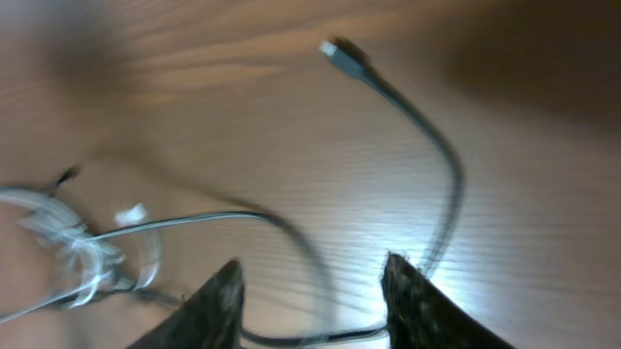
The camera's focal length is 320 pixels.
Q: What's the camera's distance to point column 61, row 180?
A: Approximately 37.6 cm.
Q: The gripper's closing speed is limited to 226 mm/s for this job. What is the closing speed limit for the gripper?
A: 226 mm/s
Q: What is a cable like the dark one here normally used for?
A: Carrying power or data
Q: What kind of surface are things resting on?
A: A brown, wood-look surface
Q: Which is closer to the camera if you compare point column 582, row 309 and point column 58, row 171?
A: That would be point column 582, row 309.
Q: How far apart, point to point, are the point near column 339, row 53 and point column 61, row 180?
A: Roughly 37.9 cm.
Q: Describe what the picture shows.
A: A dark cable curves across a brown, wood-look surface between two black gripper fingers, with a blurry tangle of pale and dark cords at the left.
